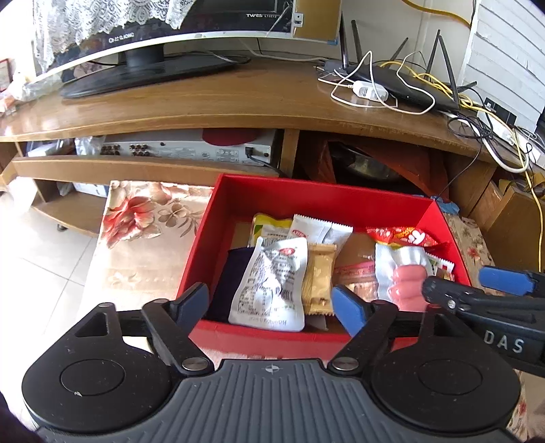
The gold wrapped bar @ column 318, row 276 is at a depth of 23.1 centimetres.
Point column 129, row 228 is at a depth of 31.6 centimetres.
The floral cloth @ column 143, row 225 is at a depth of 32.3 centimetres.
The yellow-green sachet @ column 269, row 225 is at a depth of 32.2 centimetres.
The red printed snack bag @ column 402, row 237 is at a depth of 24.5 centimetres.
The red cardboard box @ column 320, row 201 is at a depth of 31.0 centimetres.
